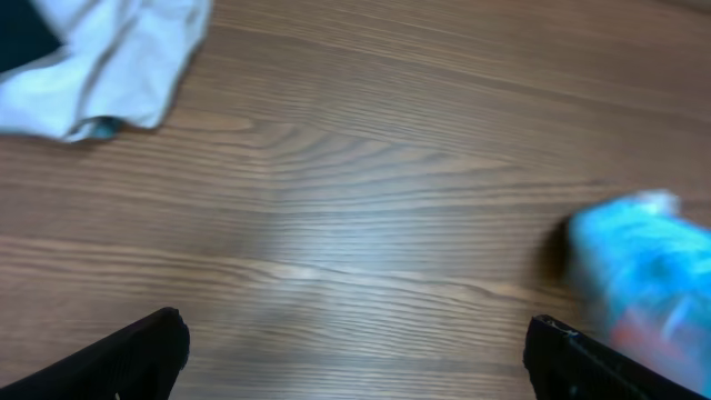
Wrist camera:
Please report the up or down distance, in the wrist camera image, between the gripper's pointing line and the black garment at x=28, y=39.
A) 6.5 centimetres up
B) 6.5 centimetres down
A)
How far across, left or right, is the black garment at x=28, y=39 from the jaws?
A) 18.7 centimetres left
B) 18.7 centimetres right
A)
How far away along the pointing direction is the black garment at x=28, y=39 from the gripper fingertips?
A) 15.3 centimetres
B) 26.3 centimetres
A)
